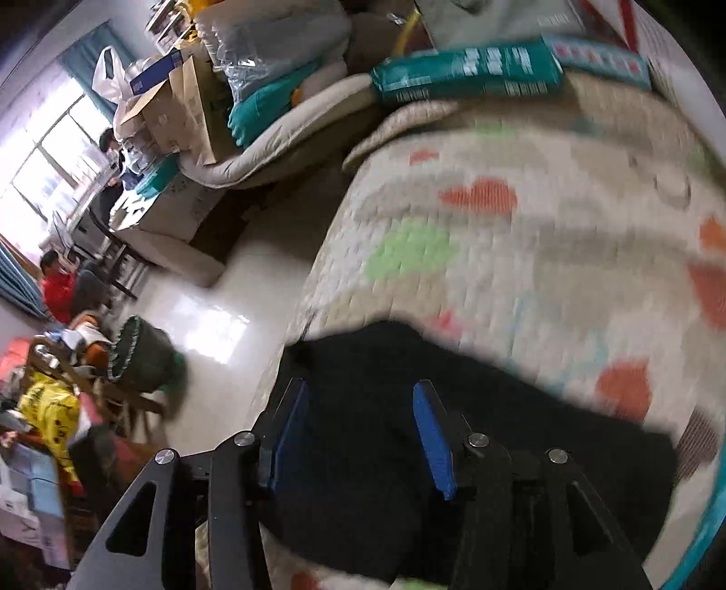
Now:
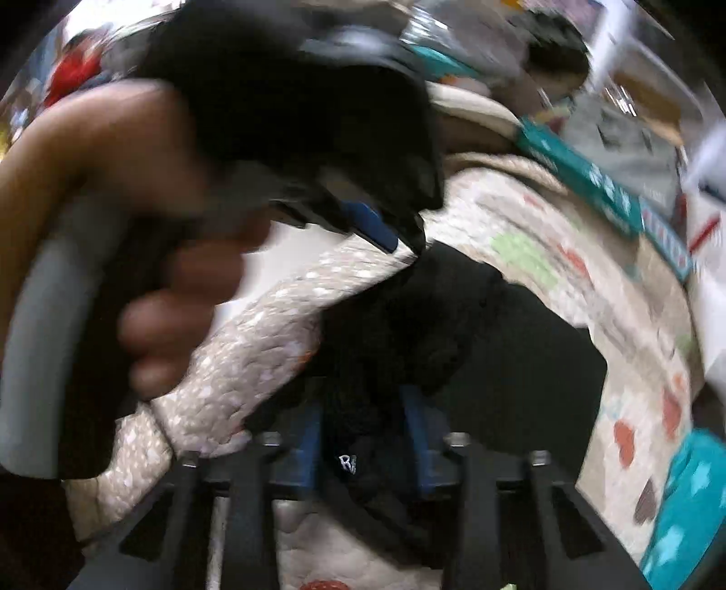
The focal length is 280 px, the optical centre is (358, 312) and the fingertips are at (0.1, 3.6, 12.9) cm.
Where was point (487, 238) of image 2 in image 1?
[361, 266]
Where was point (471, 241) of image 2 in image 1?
[346, 282]
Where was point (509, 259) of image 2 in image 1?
[386, 275]
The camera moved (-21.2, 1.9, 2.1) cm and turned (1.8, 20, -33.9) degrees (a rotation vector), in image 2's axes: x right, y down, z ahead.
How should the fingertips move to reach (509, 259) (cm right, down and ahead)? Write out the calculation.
Same point in image 1: (386, 275)
Lens distortion: too large to triangulate
Estimated depth ≈ 26.2 cm
Right of the camera ≈ 16.0 cm
Down from the camera ≈ -5.6 cm
From the fingertips = (right, down, depth) - fingertips = (16.0, -5.6, 26.2) - (0.1, 3.6, 12.9) = (15.9, -9.2, 13.3) cm
Between the fingers? no
